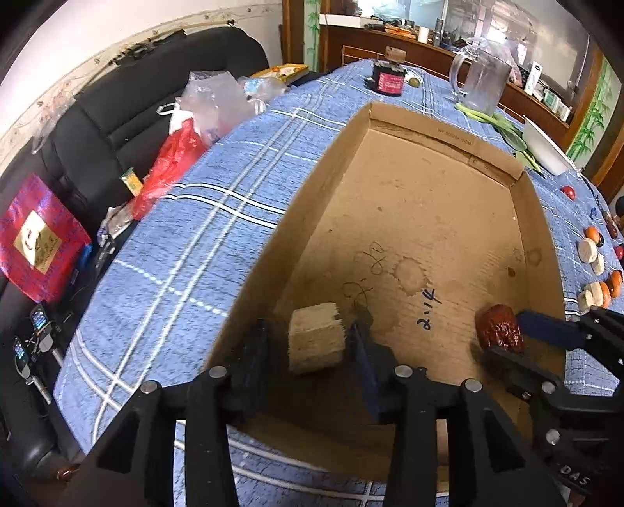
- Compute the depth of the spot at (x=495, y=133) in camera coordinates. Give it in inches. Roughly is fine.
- 11 in
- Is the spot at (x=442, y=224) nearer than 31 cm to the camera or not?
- yes
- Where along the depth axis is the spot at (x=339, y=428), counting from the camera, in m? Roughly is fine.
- 0.10 m
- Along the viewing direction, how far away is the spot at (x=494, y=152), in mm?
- 190 mm
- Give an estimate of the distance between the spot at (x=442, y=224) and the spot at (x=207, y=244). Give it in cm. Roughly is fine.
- 18 cm
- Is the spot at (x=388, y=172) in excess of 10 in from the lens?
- no
